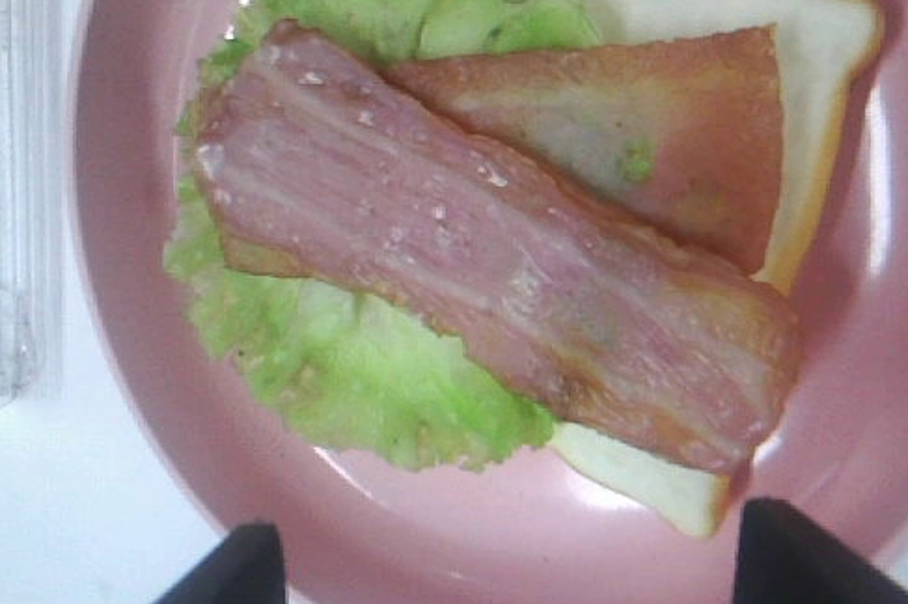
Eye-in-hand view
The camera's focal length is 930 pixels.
If the image is revealed gradually from the bottom up, which of the lettuce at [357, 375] or the bread slice at [830, 27] appears last?
Answer: the bread slice
In this frame rotated by 180 degrees, is the sandwich to the right or left of the bread slice at [830, 27]?
Answer: right
Sliding the bread slice at [830, 27] away from the sandwich? Push it right or left, as the camera sees it?
Answer: right
